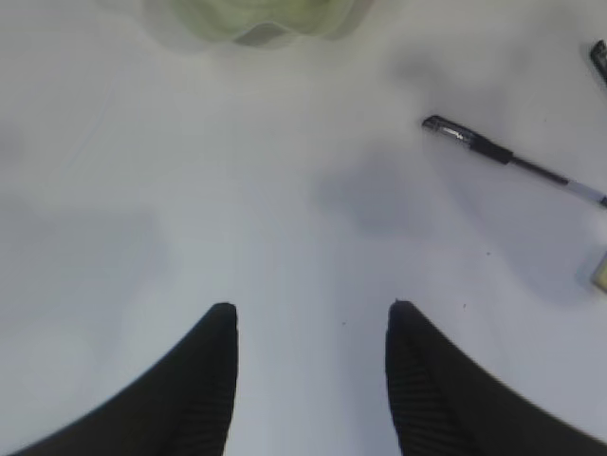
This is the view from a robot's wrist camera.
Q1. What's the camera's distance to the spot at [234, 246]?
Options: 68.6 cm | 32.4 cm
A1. 32.4 cm

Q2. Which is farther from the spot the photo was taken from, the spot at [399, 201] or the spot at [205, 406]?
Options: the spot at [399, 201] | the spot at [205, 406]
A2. the spot at [399, 201]

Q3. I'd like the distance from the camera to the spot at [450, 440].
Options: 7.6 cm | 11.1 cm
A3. 7.6 cm

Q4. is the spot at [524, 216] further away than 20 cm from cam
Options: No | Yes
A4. Yes

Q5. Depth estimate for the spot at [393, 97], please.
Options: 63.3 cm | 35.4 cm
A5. 35.4 cm

